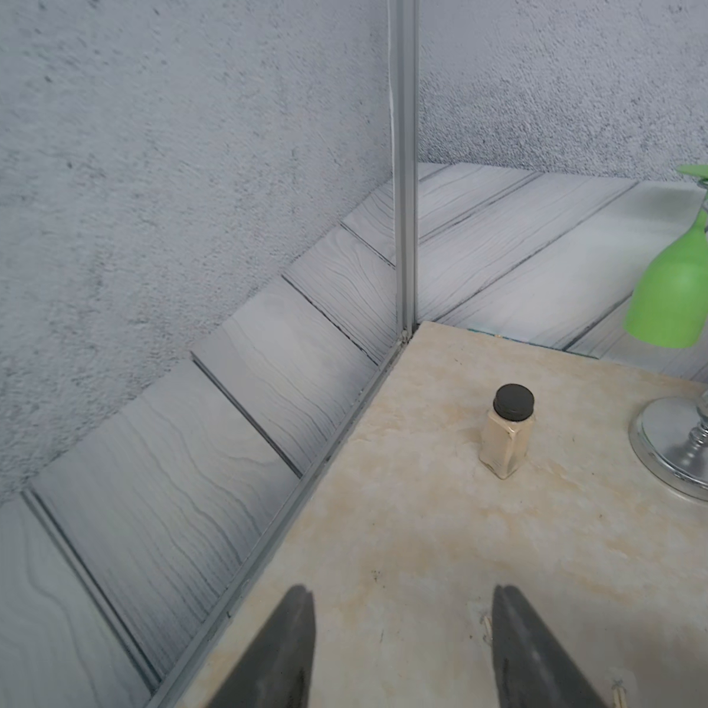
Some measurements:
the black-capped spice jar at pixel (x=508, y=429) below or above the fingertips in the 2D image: Above.
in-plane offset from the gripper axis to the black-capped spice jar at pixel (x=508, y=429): Right 12 centimetres and down 15 centimetres.
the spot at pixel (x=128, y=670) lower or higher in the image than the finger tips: Lower.
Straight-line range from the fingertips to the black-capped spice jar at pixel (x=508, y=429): 35 centimetres.
